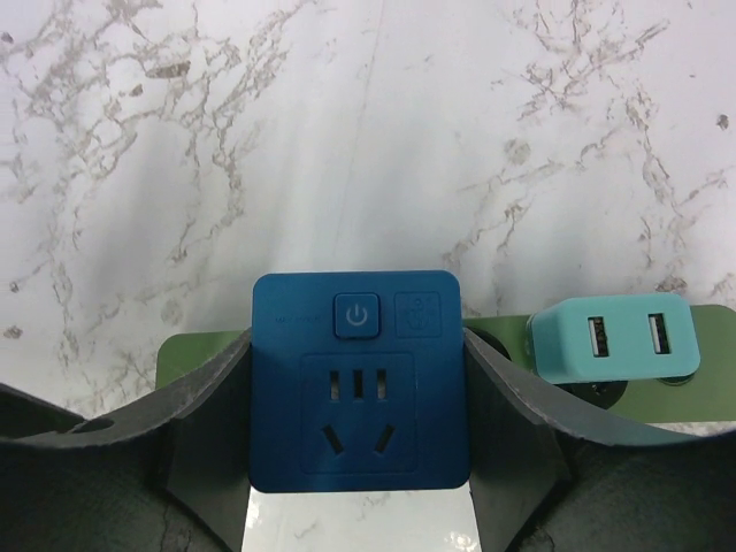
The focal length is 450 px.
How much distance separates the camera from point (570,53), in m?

0.225 metres

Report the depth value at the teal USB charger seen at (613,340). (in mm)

149 millimetres

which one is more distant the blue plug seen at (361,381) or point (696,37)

Point (696,37)

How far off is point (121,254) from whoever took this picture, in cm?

24.1 centimetres

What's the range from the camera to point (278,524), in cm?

21.8 centimetres

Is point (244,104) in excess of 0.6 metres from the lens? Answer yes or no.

No

